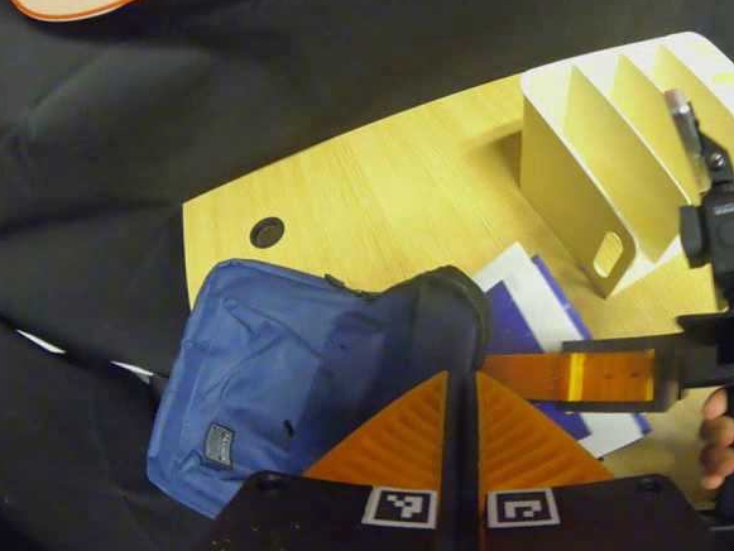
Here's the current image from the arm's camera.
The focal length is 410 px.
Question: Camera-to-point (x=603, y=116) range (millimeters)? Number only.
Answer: 377

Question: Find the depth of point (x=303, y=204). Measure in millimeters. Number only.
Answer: 610

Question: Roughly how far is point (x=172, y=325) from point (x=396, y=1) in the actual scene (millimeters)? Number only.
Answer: 793

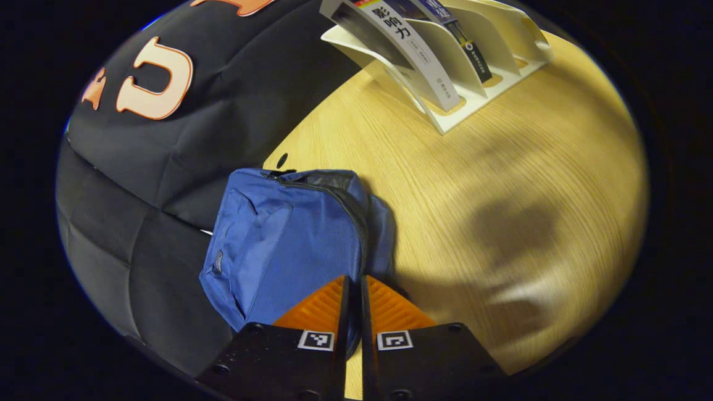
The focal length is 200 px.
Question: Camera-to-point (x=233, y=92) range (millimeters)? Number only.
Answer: 395

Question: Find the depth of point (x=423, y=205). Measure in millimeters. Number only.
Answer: 216

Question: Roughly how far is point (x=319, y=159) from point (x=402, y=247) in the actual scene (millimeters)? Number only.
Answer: 286

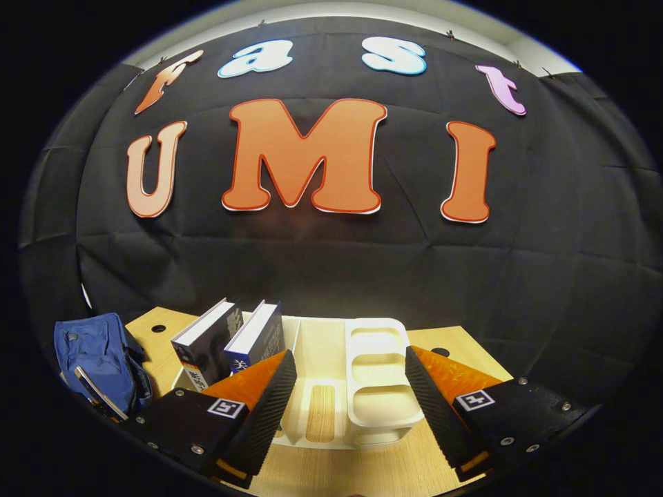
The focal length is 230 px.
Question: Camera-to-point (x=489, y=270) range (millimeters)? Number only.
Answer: 485

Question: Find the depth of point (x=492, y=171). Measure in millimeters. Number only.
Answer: 414

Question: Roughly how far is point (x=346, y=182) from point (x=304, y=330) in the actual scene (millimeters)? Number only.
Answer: 325

